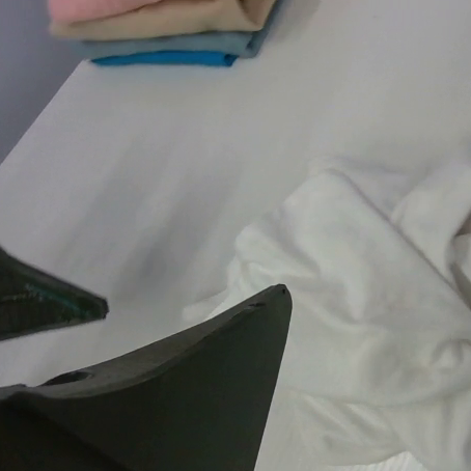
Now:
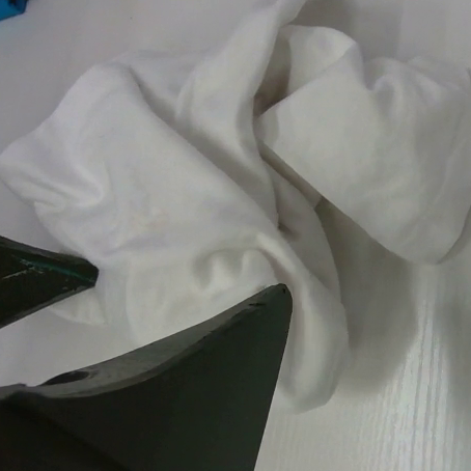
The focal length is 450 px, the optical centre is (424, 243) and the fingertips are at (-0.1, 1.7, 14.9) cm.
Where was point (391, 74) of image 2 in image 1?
out of view
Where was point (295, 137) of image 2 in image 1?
out of view
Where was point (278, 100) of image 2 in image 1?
[467, 232]
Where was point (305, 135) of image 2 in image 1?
out of view
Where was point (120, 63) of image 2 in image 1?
[339, 171]
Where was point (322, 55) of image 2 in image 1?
out of view
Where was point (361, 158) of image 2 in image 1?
out of view
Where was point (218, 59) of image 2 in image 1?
[430, 192]
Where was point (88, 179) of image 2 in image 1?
[315, 259]
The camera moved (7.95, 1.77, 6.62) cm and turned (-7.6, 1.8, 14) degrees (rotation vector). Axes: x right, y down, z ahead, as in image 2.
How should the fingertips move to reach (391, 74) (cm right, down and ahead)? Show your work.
Same point in image 1: out of view, so can't triangulate
Depth by eye ≈ 20.1 cm
Right of the camera = (x - centre x) · depth / focal length = (391 - 424) · 20.1 / 450 = -1.5 cm
Down from the camera = (y - centre y) · depth / focal length = (74 - 243) · 20.1 / 450 = -7.5 cm
From the fingertips = (right, down, depth) - fingertips = (-1.5, -7.5, 20.1) - (-0.1, 1.7, 14.9) = (-1.4, -9.2, 5.2) cm
Between the fingers? no
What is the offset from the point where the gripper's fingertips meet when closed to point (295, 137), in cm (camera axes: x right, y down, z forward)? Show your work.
Same point in image 1: out of view, so can't triangulate
Depth by eye ≈ 19.8 cm
Right of the camera = (x - centre x) · depth / focal length = (295 - 424) · 19.8 / 450 = -5.7 cm
Down from the camera = (y - centre y) · depth / focal length = (137 - 243) · 19.8 / 450 = -4.7 cm
From the fingertips = (right, down, depth) - fingertips = (-5.7, -4.7, 19.8) - (-0.1, 1.7, 14.9) = (-5.6, -6.4, 4.9) cm
Between the fingers? no
